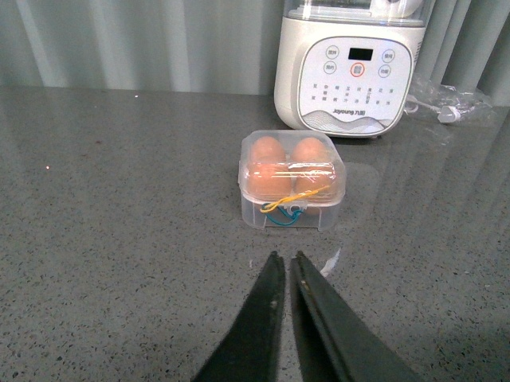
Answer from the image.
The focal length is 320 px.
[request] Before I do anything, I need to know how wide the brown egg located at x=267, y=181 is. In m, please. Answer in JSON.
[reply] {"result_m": 0.04}
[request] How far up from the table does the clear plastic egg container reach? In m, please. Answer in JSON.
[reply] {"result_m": 0.06}
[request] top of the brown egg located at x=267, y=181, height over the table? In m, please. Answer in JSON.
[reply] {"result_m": 0.06}
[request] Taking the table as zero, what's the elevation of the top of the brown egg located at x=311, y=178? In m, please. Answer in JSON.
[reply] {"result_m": 0.06}
